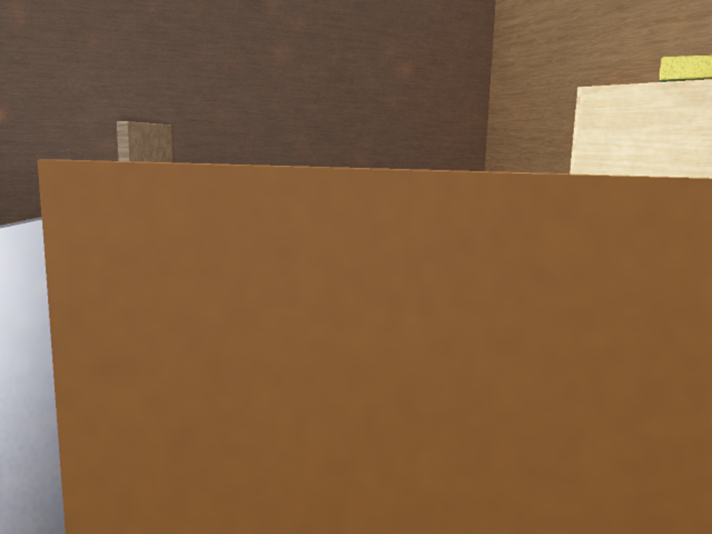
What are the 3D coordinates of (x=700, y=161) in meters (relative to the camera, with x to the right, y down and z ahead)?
(0.486, -0.148, 0.880)

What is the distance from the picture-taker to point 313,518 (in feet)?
1.806

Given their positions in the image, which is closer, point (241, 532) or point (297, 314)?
point (297, 314)

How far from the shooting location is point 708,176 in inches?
34.38

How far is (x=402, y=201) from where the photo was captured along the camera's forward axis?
0.491 meters

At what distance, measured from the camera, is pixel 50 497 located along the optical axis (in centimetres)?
106.0

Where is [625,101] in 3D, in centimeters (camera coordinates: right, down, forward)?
(41.4, -25.4, 95.7)

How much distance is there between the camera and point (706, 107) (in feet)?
2.839

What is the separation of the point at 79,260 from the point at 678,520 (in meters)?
0.548

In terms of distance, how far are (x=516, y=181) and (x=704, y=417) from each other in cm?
24.9

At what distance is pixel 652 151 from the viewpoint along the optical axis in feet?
3.057

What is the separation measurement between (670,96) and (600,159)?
0.453ft

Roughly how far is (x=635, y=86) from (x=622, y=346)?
1.945 ft

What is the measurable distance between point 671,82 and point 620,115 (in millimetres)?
86

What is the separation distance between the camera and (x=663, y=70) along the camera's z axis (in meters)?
0.924

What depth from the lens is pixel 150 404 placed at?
54.0 cm

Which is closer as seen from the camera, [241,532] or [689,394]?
[689,394]

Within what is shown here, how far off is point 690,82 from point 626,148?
0.125 metres

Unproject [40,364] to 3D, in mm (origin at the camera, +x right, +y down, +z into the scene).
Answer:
(-513, 158, 1014)

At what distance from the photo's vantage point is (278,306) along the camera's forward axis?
515 millimetres

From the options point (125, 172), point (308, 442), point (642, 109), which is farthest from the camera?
point (642, 109)

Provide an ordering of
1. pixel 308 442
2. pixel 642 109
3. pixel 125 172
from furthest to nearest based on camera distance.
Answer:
pixel 642 109, pixel 308 442, pixel 125 172
